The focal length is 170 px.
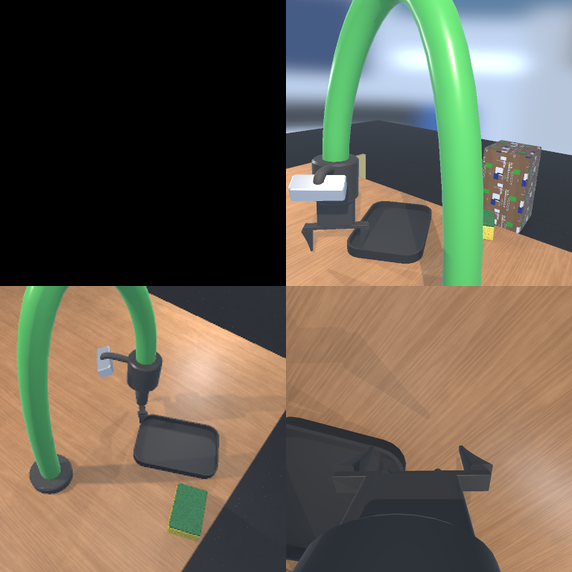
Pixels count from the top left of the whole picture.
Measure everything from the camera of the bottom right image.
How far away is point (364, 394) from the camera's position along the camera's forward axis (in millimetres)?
159

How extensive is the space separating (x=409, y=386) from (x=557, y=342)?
137mm

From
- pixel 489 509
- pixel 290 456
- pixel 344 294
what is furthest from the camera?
pixel 489 509

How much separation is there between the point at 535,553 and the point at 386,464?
27.4 centimetres

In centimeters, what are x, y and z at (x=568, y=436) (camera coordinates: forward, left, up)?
(18.3, -15.3, -0.9)

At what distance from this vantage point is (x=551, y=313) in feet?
0.456

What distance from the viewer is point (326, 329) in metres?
0.138

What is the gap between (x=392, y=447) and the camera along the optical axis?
17.2 centimetres

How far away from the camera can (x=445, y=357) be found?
0.149 m

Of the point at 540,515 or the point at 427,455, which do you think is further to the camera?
the point at 540,515

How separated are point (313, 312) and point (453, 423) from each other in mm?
153

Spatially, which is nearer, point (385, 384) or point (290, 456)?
point (385, 384)

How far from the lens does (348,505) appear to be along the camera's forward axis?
0.206 metres

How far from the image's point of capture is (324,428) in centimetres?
16.2

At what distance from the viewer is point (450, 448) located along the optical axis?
0.604 ft

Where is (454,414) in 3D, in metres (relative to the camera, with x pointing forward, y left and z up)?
(0.170, -0.026, 0.014)

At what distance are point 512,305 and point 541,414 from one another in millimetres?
106
